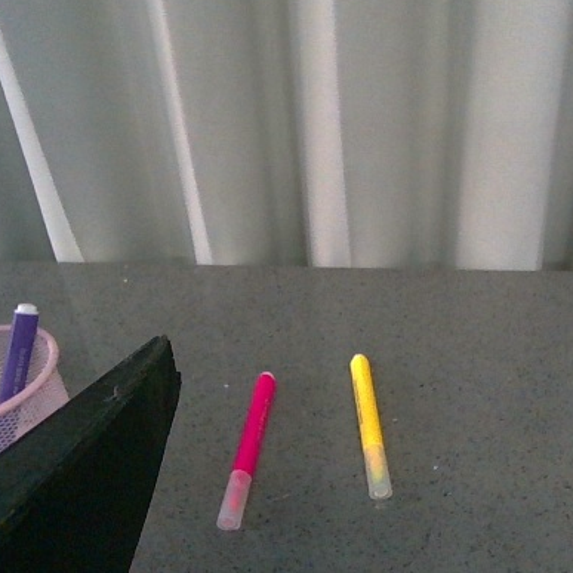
Q: What's the remaining forward stroke to the pink pen? Report lengths in mm. Just the number.
A: 212
Q: What's the remaining forward stroke to the yellow marker? Report lengths in mm. Just the number.
A: 221
Q: vertical offset, wrist-cam image, gripper line to the pink pen
Report lengths in mm.
A: 284 down
Q: I need to line up with the pink pen. How far sideways? Report lengths in mm.
A: 89 left
